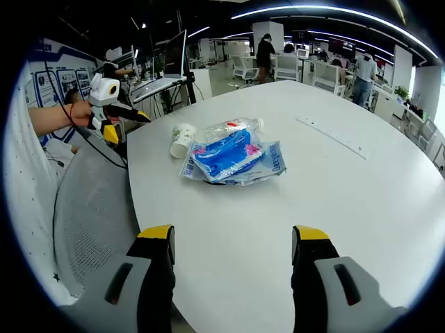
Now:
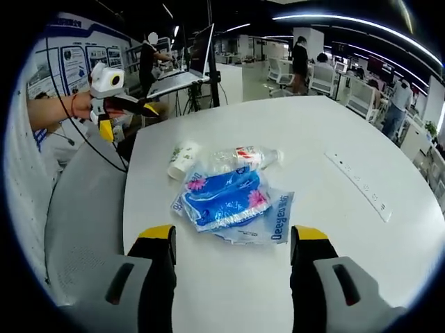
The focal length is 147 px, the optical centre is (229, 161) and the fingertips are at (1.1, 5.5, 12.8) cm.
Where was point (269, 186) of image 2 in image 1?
[259, 139]
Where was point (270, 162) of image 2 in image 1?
[254, 129]
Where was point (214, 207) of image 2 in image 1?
[220, 161]
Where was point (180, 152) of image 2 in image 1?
[180, 133]
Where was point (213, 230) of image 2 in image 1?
[223, 178]
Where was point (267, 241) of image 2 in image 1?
[270, 173]
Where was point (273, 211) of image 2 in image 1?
[267, 156]
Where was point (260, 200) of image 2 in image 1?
[254, 150]
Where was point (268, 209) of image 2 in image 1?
[262, 155]
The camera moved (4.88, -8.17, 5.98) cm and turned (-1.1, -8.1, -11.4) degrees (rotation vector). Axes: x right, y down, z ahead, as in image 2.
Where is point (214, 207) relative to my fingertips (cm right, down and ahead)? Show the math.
In image 1: (220, 161)
Lens distortion: small
With the camera's turn undone = (220, 161) rotated by (1.1, 8.1, 11.4) degrees = (241, 158)
Parallax in y = 158 - 207 = -49 px
Pixels from centre = 158 - 161 = -3 px
Depth = (focal length * move down - pixels from centre * move ahead) / parallax = (147 * (-8.17) - (-3) * 5.98) / (-49) = (-1200.99 - (-17.94)) / (-49) = -1183.05 / (-49) = 24.1 cm
Right of the camera: about -2.6 cm
Down from the camera: about 7.8 cm
Offset = (right, down, depth) - fingertips = (-2.6, 7.8, 24.1) - (1.1, 5.5, 12.8) = (-3.7, 2.3, 11.3) cm
Would closing now pinch that exact spot? no
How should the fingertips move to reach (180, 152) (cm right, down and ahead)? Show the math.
In image 1: (180, 133)
Lens distortion: too large to triangulate
Depth: about 32.2 cm
Right of the camera: about -11.3 cm
Down from the camera: about -1.9 cm
Offset = (right, down, depth) - fingertips = (-11.3, -1.9, 32.2) - (1.1, 5.5, 12.8) = (-12.4, -7.4, 19.4) cm
Would closing now pinch that exact spot? no
